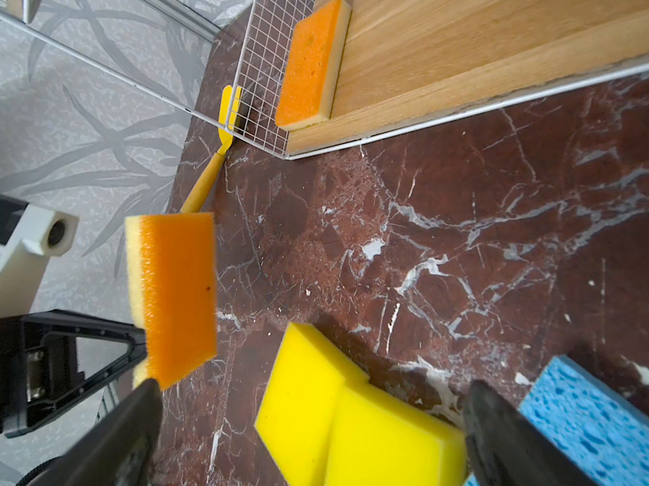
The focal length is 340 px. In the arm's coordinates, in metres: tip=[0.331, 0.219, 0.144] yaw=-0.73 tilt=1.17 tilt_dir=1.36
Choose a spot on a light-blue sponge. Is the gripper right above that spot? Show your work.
Light-blue sponge: at (629, 455)
Where the gripper would land: (501, 386)
Gap right in the picture ≈ 0.047 m
Gap up in the picture ≈ -0.021 m
Picture right, in the arm's axes = (cos(yaw), sin(yaw)) = (cos(-0.73), sin(-0.73)) = (0.745, -0.667)
Picture up, in the arm's axes = (-sin(yaw), cos(yaw)) = (0.667, 0.745)
Move = gap right × picture right + gap up × picture up = 0.047 × (0.745, -0.667) + (-0.021) × (0.667, 0.745) = (0.021, -0.047) m
New position = tip + move = (0.331, 0.219) + (0.021, -0.047) = (0.352, 0.172) m
Length of the move = √(0.021² + (-0.047)²) = 0.051 m
Lined up (within 0.02 m)? 0.051 ≥ 0.02, so no
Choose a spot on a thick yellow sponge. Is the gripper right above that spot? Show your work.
Thick yellow sponge: at (312, 370)
Where the gripper would land: (501, 386)
Gap right in the picture ≈ -0.116 m
Gap up in the picture ≈ 0.009 m
Picture right, in the arm's axes = (cos(yaw), sin(yaw)) = (cos(-0.73), sin(-0.73)) = (0.745, -0.667)
Picture up, in the arm's axes = (-sin(yaw), cos(yaw)) = (0.667, 0.745)
Move = gap right × picture right + gap up × picture up = -0.116 × (0.745, -0.667) + 0.009 × (0.667, 0.745) = (-0.080, 0.084) m
New position = tip + move = (0.331, 0.219) + (-0.080, 0.084) = (0.251, 0.303) m
Length of the move = √((-0.080)² + 0.084²) = 0.116 m
Lined up (within 0.02 m)? 0.116 ≥ 0.02, so no
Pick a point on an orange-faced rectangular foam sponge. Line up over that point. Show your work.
Orange-faced rectangular foam sponge: at (319, 34)
Where the gripper would land: (501, 386)
Gap right in the picture ≈ -0.084 m
Gap up in the picture ≈ 0.294 m
Picture right, in the arm's axes = (cos(yaw), sin(yaw)) = (cos(-0.73), sin(-0.73)) = (0.745, -0.667)
Picture up, in the arm's axes = (-sin(yaw), cos(yaw)) = (0.667, 0.745)
Move = gap right × picture right + gap up × picture up = -0.084 × (0.745, -0.667) + 0.294 × (0.667, 0.745) = (0.134, 0.275) m
New position = tip + move = (0.331, 0.219) + (0.134, 0.275) = (0.465, 0.494) m
Length of the move = √(0.134² + 0.275²) = 0.306 m
Lined up to begin with (within 0.02 m)? 0.306 ≥ 0.02, so no
